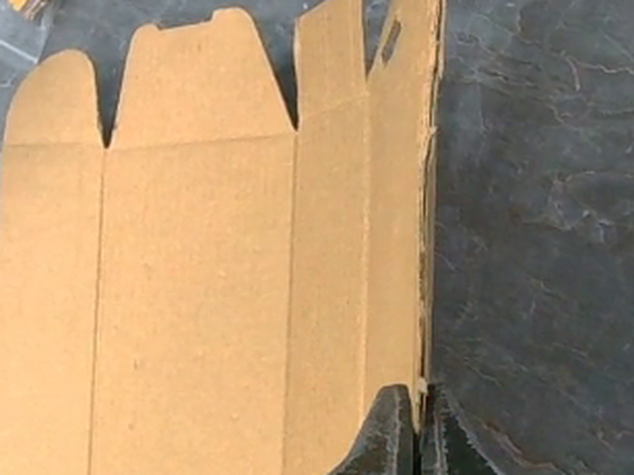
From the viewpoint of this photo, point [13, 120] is 38.6 centimeters away.
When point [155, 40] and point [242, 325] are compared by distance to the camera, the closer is point [242, 325].
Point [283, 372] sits 27.3 centimeters from the camera.
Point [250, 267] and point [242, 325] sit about 2.0 centimeters from each other.
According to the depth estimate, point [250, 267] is 28.5 centimeters from the camera.
